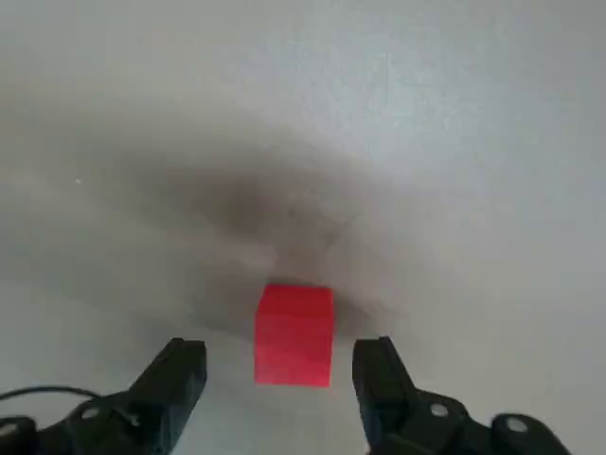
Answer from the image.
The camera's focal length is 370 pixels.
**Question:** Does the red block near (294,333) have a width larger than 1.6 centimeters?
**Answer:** yep

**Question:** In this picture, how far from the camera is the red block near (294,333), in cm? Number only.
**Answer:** 16.0

